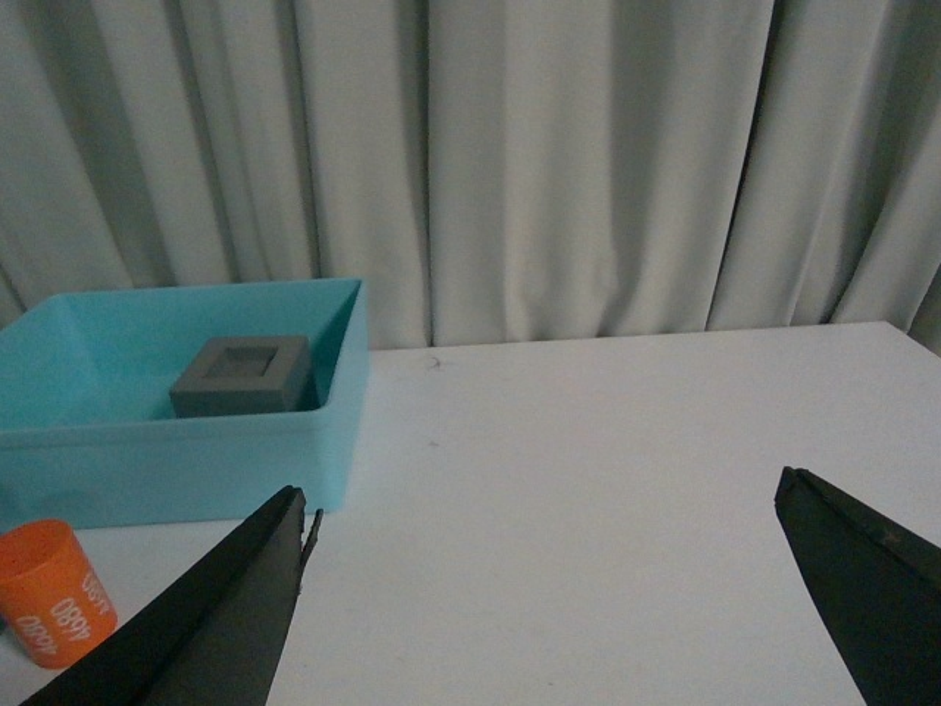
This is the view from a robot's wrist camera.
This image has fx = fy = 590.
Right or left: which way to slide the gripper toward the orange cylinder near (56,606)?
left

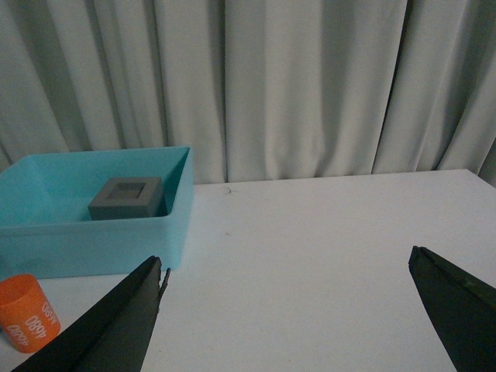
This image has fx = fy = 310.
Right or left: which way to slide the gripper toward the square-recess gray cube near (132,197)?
left

